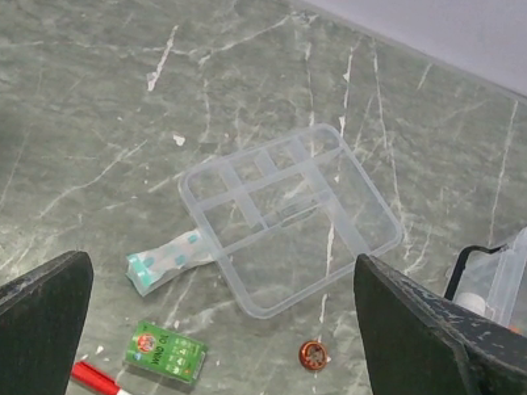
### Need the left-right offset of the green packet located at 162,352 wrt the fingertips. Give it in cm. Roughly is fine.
left: 7 cm

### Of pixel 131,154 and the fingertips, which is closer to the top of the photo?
pixel 131,154

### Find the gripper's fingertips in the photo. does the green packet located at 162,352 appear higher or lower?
lower

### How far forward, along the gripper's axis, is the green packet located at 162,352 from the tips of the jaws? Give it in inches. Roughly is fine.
4 in

